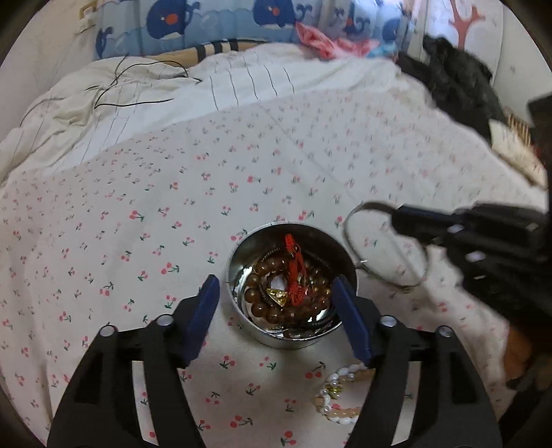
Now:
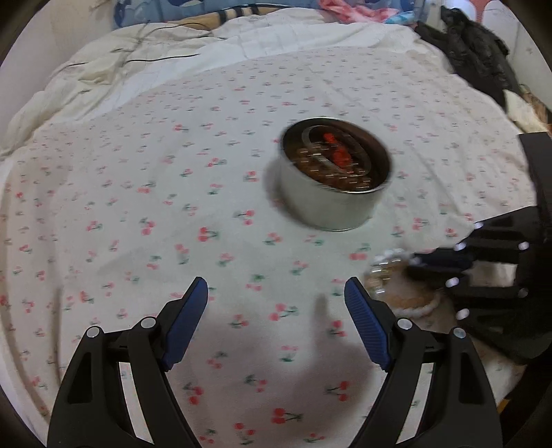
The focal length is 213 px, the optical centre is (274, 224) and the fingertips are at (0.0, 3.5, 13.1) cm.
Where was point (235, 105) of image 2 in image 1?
[193, 181]
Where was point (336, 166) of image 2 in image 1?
[288, 297]
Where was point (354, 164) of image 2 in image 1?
[312, 276]
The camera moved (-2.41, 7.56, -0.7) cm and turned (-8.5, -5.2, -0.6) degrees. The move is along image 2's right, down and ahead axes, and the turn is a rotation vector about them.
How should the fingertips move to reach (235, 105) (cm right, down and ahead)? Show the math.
Match in image 1: (193, 181)
Lens distortion: too large to triangulate
Depth by eye ≈ 26.9 cm
Right of the camera ≈ -5.7 cm
Down from the camera ≈ -17.3 cm
Offset = (right, down, depth) − fingertips = (-5.7, -17.3, 26.9) − (0.0, 3.5, 13.1) = (-5.7, -20.8, 13.8) cm
Would the fingertips close on that exact spot? no
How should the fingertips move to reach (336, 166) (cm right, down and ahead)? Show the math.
Match in image 1: (288, 297)
Lens distortion: small
Without the rotation = (288, 297) rotated by (8.5, 5.2, 0.6) degrees = (306, 264)
Parallax in y = 264 − 166 = 98 px
Pixels from centre = 264 − 224 = 40 px
Depth = (focal length × move down − pixels from centre × move ahead) ÷ parallax = (213 × 7.56 − 40 × (-0.7)) ÷ 98 = (1610.28 − (-28)) ÷ 98 = 1638.28 ÷ 98 = 16.7 cm
Right of the camera ≈ 5.1 cm
Down from the camera ≈ -4.9 cm
Offset = (right, down, depth) − fingertips = (5.1, -4.9, 16.7) − (0.0, 3.5, 13.1) = (5.1, -8.4, 3.6) cm
Would the fingertips close on that exact spot? no
